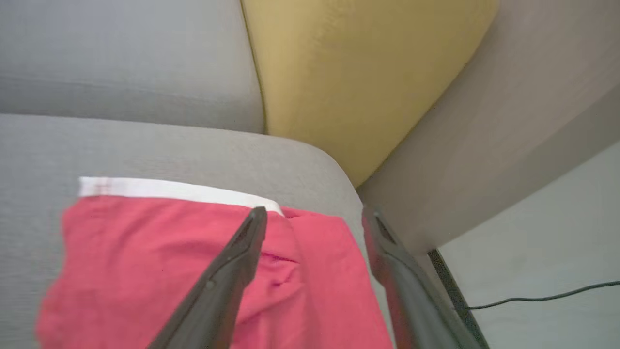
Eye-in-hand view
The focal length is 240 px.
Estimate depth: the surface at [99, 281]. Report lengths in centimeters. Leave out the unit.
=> 12
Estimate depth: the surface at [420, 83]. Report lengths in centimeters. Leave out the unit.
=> 43
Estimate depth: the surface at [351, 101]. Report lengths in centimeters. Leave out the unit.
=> 43
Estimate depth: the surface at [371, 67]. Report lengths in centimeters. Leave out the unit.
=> 38
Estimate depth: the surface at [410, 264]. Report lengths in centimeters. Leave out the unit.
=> 7
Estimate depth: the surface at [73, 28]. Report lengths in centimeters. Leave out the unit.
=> 33
